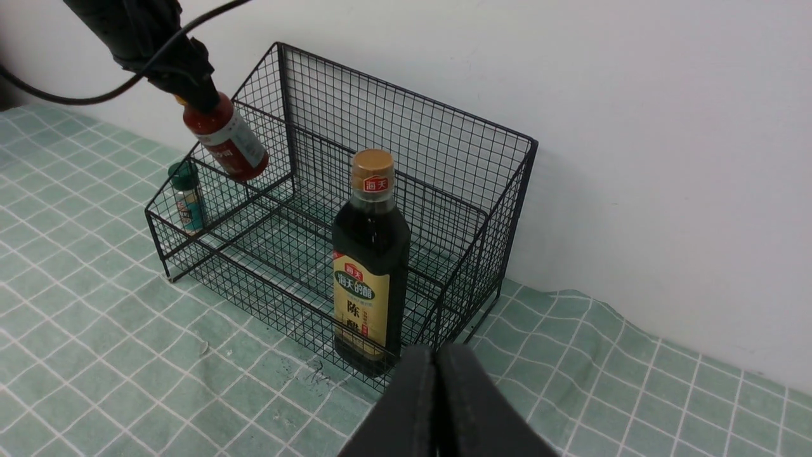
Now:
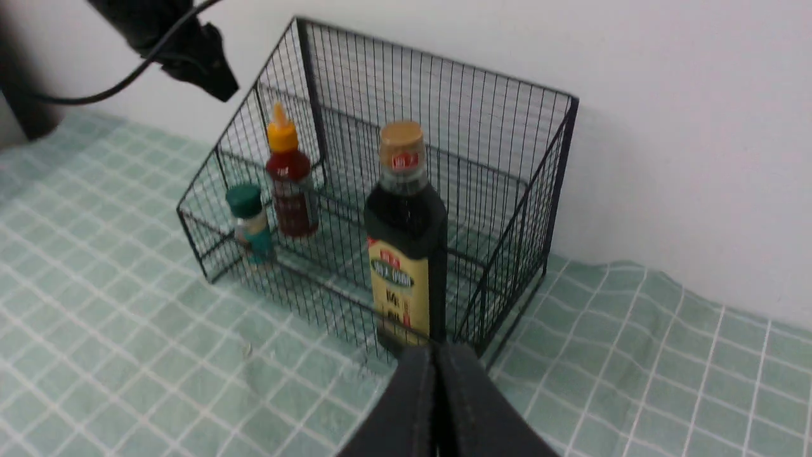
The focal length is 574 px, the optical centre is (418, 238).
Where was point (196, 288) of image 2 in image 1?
[157, 285]
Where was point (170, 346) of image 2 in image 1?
[127, 339]
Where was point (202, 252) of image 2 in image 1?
[166, 252]
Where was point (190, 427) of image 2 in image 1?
[142, 416]
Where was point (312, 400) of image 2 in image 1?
[265, 398]
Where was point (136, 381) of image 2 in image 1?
[90, 369]
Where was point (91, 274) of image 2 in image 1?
[50, 265]
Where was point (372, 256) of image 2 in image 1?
[336, 268]
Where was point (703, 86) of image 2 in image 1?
[649, 135]
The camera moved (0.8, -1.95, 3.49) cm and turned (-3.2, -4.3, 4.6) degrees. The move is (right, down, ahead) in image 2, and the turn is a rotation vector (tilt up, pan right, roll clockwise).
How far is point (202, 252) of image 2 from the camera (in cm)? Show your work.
Match in image 1: (166, 252)
Lens distortion: small
With the camera's turn undone = (166, 252) rotated by (3.2, 4.3, -4.6) degrees = (217, 238)
Parallax in x = 217 - 202 = 15 px
Pixels from centre = 217 - 418 = -201 px
Depth = (focal length * move right - pixels from centre * move ahead) / parallax = (574 * 0.8 - (-201) * 3.49) / 15 = (459.2 - (-701.49)) / 15 = 1160.69 / 15 = 77.4 cm
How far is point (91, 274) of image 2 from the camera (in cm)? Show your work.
Match in image 1: (50, 265)
Lens distortion: small
With the camera's turn undone = (50, 265) rotated by (3.2, 4.3, -4.6) degrees = (111, 259)
Parallax in x = 111 - 91 = 20 px
Pixels from centre = 111 - 418 = -307 px
Depth = (focal length * move right - pixels from centre * move ahead) / parallax = (574 * 0.8 - (-307) * 3.49) / 20 = (459.2 - (-1071.43)) / 20 = 1530.63 / 20 = 76.5 cm
